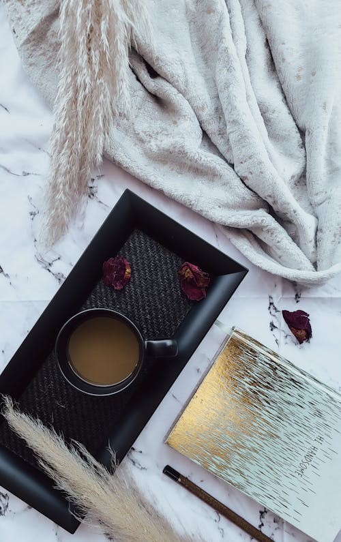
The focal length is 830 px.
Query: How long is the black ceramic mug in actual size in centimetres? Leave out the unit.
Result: 11.9
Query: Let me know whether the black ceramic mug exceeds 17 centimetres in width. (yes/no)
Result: no
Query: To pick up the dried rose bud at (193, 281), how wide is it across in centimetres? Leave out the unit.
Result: 3.1
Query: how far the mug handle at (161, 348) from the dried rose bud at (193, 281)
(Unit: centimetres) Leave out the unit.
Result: 9.0
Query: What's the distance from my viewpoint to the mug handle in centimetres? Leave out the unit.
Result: 79.2
